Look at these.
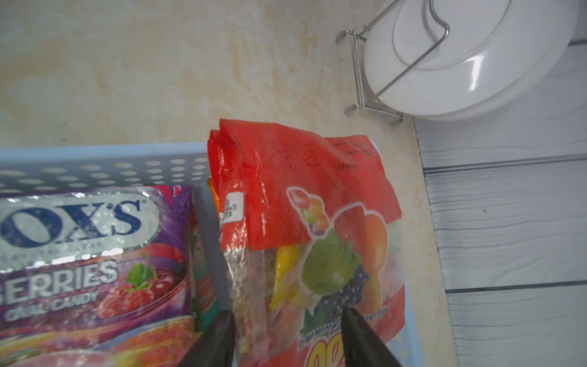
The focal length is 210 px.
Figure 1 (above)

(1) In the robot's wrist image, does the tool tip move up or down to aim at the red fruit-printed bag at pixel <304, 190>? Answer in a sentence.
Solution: To be aimed dead at the red fruit-printed bag at pixel <304, 190>, I should move in my camera view up.
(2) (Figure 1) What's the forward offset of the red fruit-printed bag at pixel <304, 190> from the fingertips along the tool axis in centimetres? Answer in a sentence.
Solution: The red fruit-printed bag at pixel <304, 190> lies ahead of the gripper tips, along the gripper axis, by 2.7 cm.
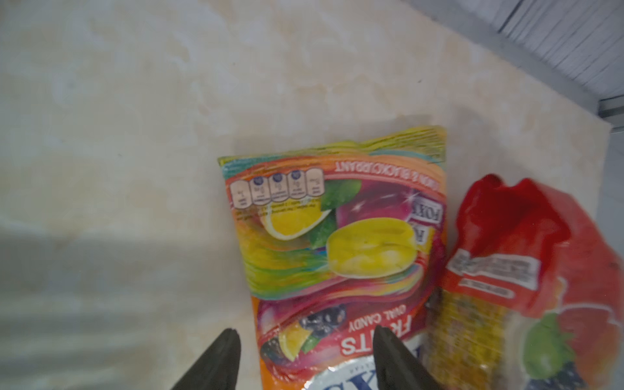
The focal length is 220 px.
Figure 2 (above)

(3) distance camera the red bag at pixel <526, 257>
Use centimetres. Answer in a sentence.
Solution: The range from the camera to the red bag at pixel <526, 257> is 10.6 cm.
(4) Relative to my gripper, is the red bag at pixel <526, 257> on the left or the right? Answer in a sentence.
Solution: To center on the red bag at pixel <526, 257>, the arm must translate right.
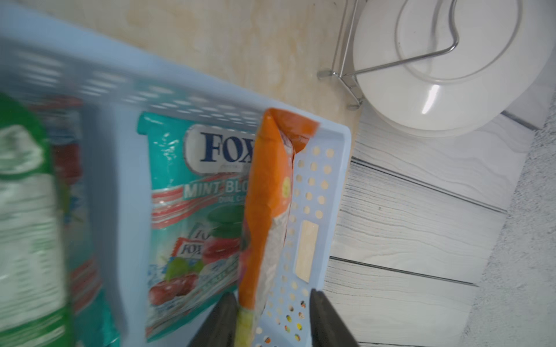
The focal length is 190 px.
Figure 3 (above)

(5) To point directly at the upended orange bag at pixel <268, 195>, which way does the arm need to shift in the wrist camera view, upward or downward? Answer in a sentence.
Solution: To line up on the upended orange bag at pixel <268, 195>, the camera view shows the gripper should go up.
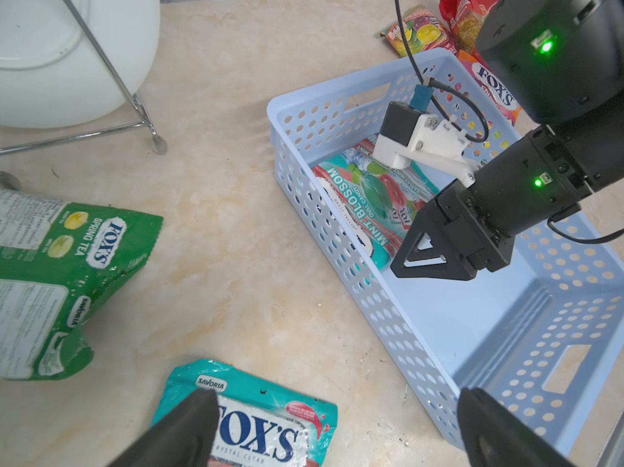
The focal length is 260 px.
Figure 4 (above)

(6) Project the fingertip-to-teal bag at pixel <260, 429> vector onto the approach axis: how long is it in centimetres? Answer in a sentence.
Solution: Along where the gripper points, the separation between its tips and the teal bag at pixel <260, 429> is 5.5 cm.
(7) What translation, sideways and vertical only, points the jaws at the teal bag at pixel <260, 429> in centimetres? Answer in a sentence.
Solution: In its own frame, the gripper should go toward the teal bag at pixel <260, 429> by 5.3 cm to the left and 11.4 cm down.
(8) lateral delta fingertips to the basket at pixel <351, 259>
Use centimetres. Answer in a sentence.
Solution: To line the gripper up with the basket at pixel <351, 259>, it needs to move 1.8 cm to the right.
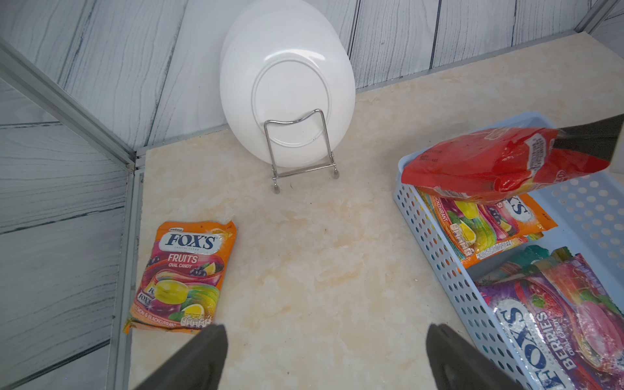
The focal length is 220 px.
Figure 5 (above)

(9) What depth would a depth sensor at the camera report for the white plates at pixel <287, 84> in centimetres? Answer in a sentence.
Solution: The camera sees the white plates at pixel <287, 84> at a depth of 29.3 cm.
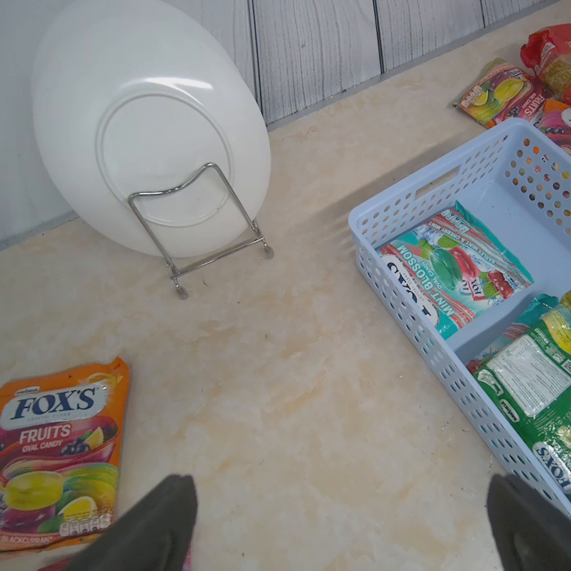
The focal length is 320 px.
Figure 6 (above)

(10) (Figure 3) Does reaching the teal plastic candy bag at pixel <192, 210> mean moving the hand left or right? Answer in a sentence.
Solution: Horizontally, the teal plastic candy bag at pixel <192, 210> is offset from the gripper to the left.
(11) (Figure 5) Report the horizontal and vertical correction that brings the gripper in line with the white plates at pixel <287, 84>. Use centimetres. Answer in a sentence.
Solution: The horizontal and vertical correction to target the white plates at pixel <287, 84> is 4.3 cm to the left and 9.2 cm up.
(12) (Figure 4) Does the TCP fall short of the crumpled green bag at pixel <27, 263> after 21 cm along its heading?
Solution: nope
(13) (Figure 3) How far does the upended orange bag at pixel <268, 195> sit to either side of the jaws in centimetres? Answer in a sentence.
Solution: To line the gripper up with the upended orange bag at pixel <268, 195>, it needs to move 0.3 cm to the left.
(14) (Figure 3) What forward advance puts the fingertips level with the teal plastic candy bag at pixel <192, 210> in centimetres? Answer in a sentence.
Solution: The approach-axis offset between the TCP and the teal plastic candy bag at pixel <192, 210> is 5.2 cm.
